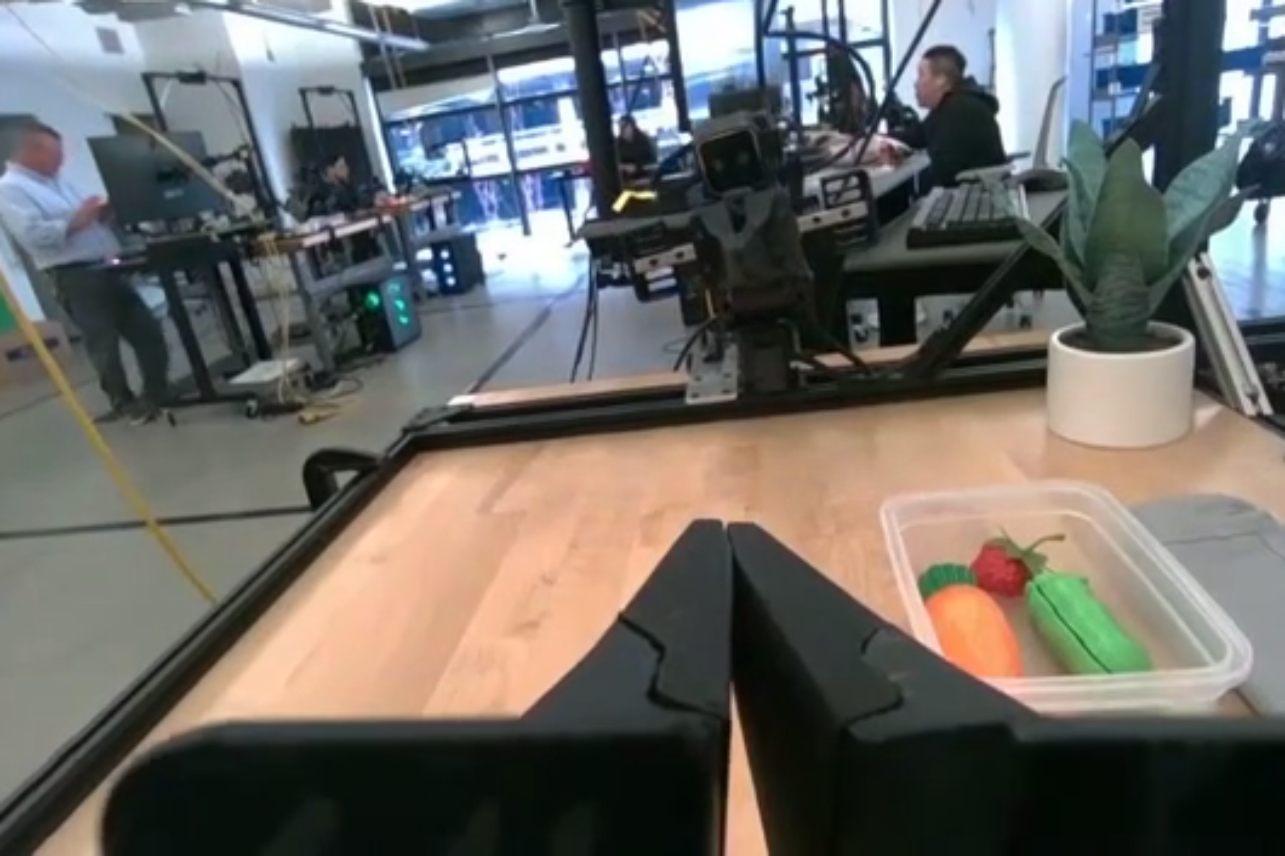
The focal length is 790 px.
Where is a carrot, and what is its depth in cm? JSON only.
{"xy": [975, 634], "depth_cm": 35.2}
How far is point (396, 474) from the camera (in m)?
0.751
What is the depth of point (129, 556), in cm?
273.9
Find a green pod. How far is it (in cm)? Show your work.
Location: (1094, 648)
Edge pixels: (1056, 653), (1106, 611)
Apparent size = √((1106 - 1056)² + (653 - 611)²) = 65 px
Real size ≈ 3.0 cm
Distance from the camera = focal length · real size / apparent size = 790 · 3.0 / 65 = 36.5 cm
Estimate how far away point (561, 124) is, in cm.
485.9
